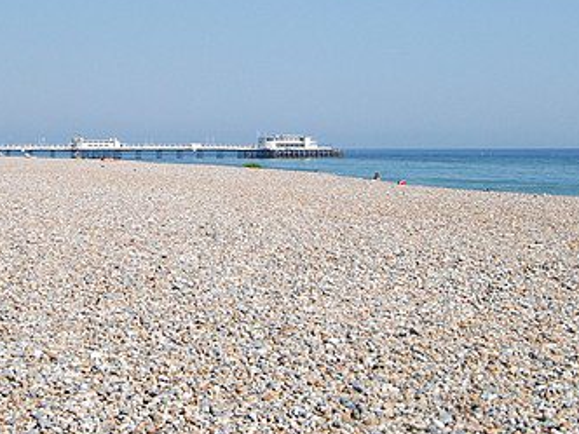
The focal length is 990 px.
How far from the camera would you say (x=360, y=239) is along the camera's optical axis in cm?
1336

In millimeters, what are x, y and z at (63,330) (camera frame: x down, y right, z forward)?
(845, -1677, 7274)

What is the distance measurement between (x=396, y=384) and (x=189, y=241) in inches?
273

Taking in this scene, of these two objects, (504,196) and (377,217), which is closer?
(377,217)

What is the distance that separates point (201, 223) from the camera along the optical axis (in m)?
15.0

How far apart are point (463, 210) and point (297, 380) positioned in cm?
1452

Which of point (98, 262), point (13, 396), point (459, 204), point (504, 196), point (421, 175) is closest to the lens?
point (13, 396)

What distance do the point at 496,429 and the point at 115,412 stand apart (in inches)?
78.1

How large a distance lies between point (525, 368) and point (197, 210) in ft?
38.8

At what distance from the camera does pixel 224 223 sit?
1519cm

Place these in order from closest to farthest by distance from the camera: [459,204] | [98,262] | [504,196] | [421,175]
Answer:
[98,262] → [459,204] → [504,196] → [421,175]

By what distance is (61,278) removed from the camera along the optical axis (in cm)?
962

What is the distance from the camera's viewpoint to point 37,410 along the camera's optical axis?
5.30 metres

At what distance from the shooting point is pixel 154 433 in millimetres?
4986

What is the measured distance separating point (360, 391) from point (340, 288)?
3532 mm

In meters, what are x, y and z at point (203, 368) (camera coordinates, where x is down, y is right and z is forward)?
(0.96, -0.54, 6.24)

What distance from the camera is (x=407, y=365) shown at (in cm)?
647

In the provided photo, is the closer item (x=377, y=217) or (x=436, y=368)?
(x=436, y=368)

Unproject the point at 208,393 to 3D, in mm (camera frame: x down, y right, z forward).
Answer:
(1011, -465, 5684)

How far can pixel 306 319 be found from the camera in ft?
25.6

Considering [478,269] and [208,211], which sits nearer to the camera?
[478,269]

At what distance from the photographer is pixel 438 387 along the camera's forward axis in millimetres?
5952

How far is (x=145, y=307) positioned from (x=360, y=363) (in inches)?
92.5
